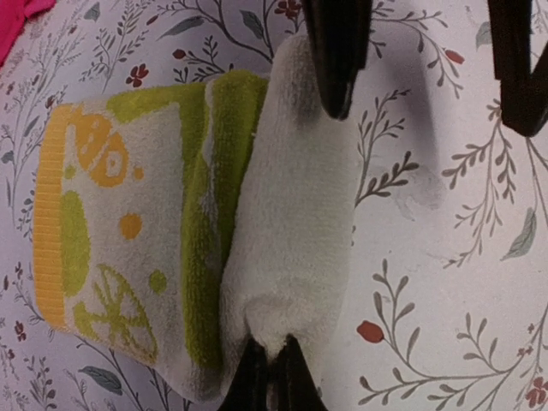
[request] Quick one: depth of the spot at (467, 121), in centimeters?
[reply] 10.6 centimeters.
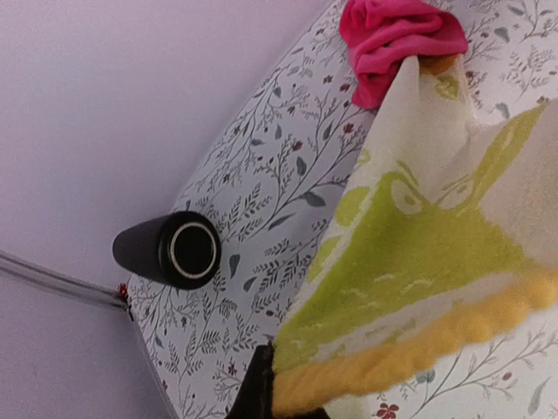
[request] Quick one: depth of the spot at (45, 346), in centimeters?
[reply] 32.6 centimeters.
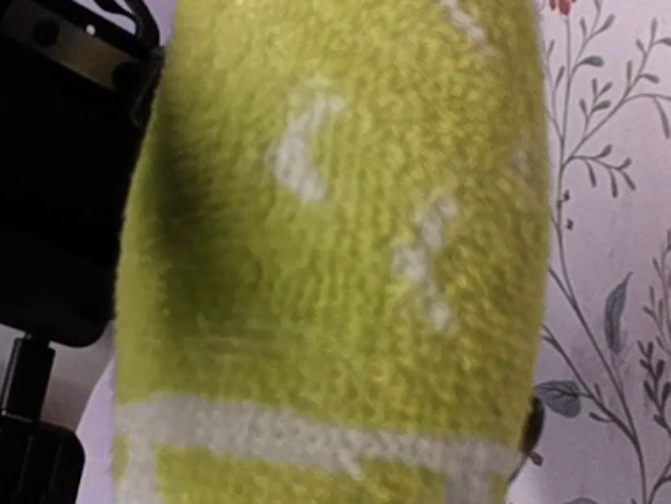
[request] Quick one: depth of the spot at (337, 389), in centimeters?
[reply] 4.4 centimeters.
